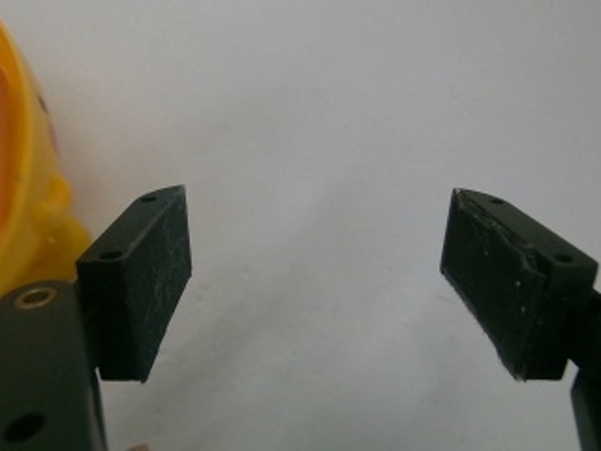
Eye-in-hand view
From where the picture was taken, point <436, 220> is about 17cm away.
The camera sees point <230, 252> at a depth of 16cm.
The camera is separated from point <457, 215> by 10cm.
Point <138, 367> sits 8cm from the camera.
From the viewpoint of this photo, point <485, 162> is 19cm away.
